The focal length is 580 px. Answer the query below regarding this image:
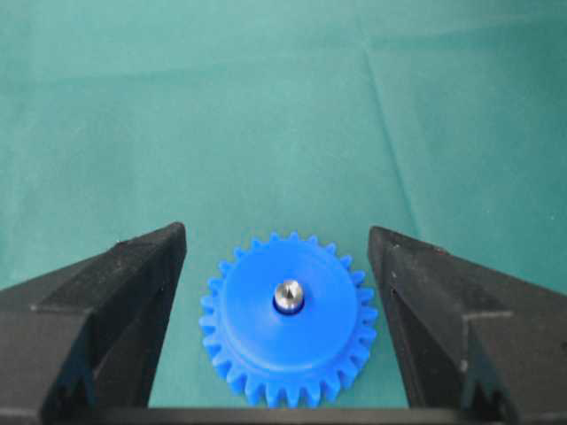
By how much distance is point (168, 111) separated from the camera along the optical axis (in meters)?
0.34

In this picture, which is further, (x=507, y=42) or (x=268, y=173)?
(x=507, y=42)

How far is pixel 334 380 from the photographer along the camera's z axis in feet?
0.80

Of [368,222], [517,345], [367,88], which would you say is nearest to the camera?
[517,345]

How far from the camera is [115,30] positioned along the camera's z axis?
1.231 ft

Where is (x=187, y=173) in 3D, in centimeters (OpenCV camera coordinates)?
(-5.2, -2.7, 32.5)

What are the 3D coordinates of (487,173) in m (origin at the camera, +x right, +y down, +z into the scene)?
(0.117, -0.026, 0.324)

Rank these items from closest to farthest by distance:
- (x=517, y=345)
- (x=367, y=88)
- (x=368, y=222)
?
(x=517, y=345)
(x=368, y=222)
(x=367, y=88)

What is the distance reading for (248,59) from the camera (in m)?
0.36

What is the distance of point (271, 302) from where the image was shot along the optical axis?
0.24 m

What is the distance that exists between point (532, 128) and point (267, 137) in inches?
6.13

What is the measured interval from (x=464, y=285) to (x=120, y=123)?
0.28m

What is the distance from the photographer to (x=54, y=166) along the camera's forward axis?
327mm

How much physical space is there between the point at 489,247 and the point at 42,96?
27.4 centimetres

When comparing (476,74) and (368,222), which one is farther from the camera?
(476,74)

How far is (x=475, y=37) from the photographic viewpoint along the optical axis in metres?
0.37

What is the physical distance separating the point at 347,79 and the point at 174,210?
0.14 meters

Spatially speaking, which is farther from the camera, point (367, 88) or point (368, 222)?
point (367, 88)

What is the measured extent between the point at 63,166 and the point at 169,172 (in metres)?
0.06

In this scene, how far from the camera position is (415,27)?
1.232 feet

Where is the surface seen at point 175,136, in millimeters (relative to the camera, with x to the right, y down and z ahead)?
(-61, -49, 337)

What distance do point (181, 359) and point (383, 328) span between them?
9.9 cm

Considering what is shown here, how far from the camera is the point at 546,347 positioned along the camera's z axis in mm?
81
